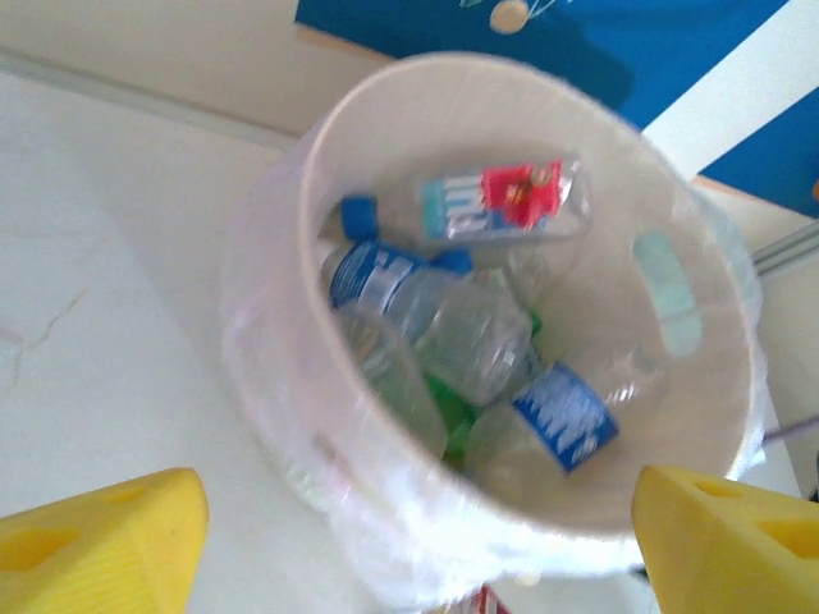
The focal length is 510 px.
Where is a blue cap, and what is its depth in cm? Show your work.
Pixel: (360, 216)
Endpoints: (357, 194), (361, 240)
Span in the image = √((361 - 357)² + (240 - 194)²) = 46 px
Actual span ≈ 3.1 cm
Depth = focal length · actual span / span in the image = 510 · 3.1 / 46 = 34.4 cm
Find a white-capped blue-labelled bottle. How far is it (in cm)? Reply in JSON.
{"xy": [467, 335], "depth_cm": 29.7}
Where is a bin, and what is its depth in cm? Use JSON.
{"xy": [425, 537], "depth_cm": 22.9}
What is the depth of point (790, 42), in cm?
49.9
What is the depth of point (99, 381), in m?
0.410
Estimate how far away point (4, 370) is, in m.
0.388
